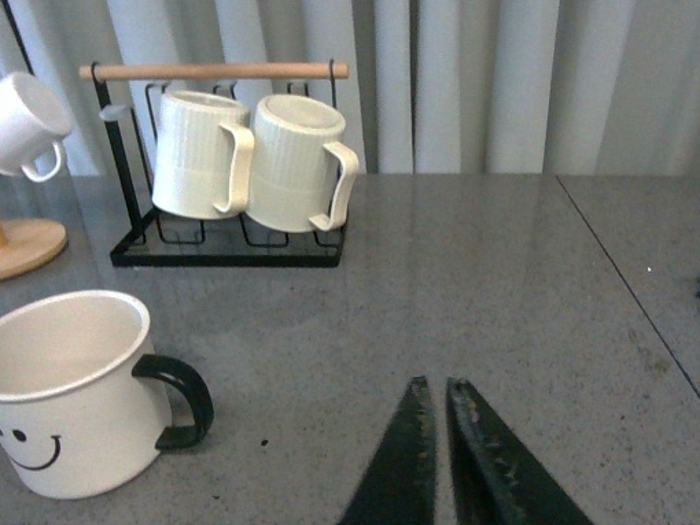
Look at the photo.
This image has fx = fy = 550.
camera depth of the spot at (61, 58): 66.9 centimeters
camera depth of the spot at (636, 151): 70.1 centimeters
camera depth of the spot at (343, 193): 45.1 centimeters
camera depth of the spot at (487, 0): 62.5 centimeters
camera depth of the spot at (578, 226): 57.3 centimeters
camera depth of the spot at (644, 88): 65.9 centimeters
